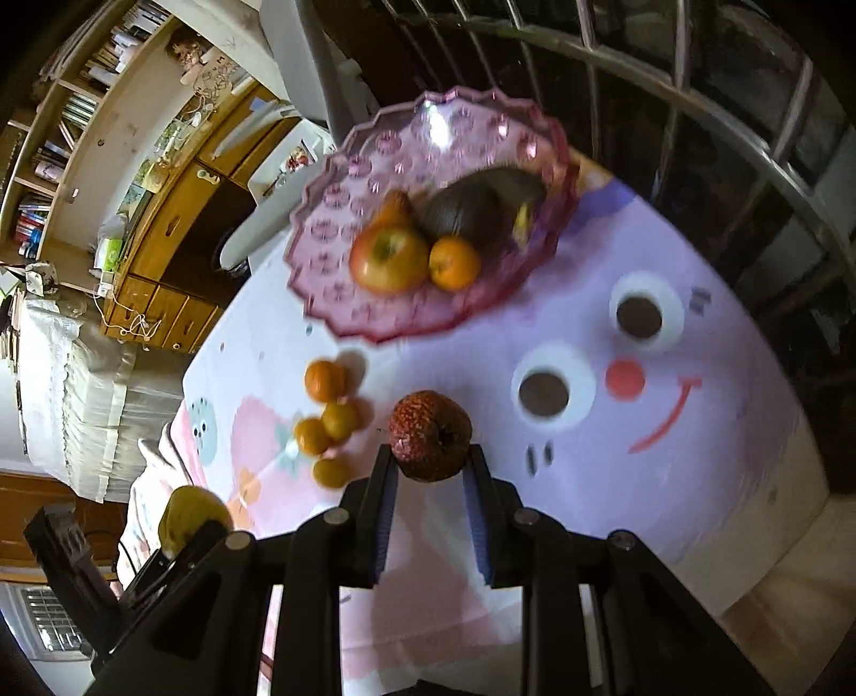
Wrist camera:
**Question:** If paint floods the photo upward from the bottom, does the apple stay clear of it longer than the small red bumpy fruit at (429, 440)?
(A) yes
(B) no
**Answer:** (A) yes

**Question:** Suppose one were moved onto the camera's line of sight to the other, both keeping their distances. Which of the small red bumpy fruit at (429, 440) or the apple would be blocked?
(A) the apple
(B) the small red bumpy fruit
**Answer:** (A) the apple

